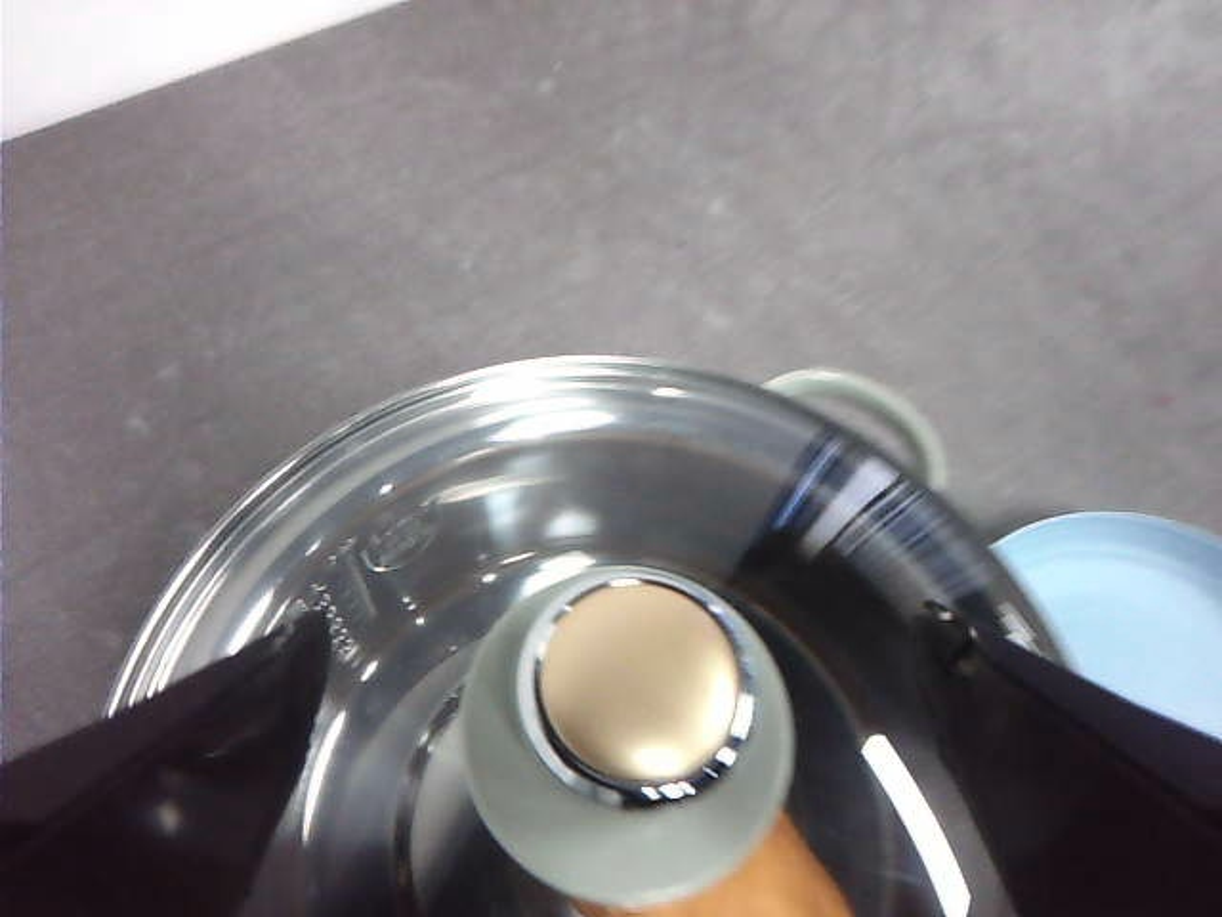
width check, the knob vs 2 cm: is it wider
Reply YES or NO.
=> YES
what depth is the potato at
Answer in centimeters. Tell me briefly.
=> 23.8 cm, roughly.
